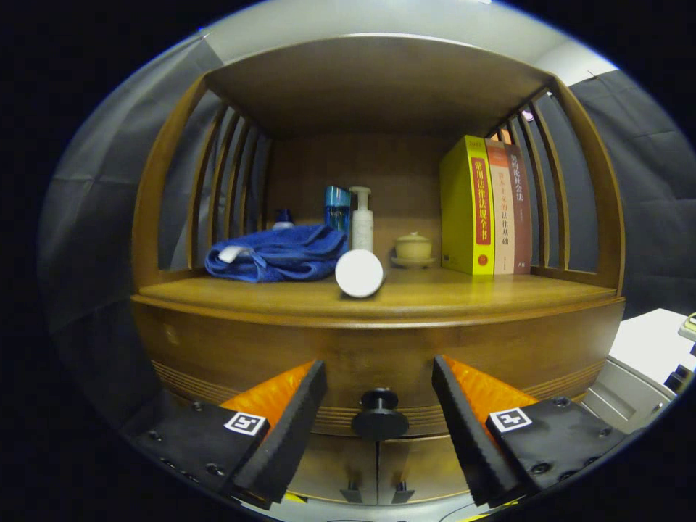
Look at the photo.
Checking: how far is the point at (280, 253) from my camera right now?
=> About 294 mm
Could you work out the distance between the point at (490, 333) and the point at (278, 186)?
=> About 595 mm
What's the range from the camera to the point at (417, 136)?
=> About 536 mm
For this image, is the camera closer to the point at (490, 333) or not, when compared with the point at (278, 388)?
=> No
